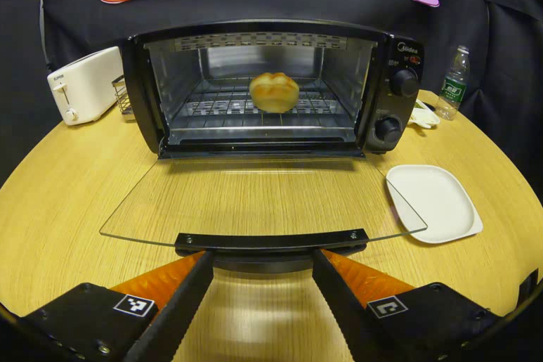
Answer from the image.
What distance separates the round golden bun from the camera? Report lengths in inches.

10.5 inches

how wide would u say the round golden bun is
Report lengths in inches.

2.4 inches

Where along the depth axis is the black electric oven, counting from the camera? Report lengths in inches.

9.6 inches

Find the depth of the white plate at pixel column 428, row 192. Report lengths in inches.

9.2 inches

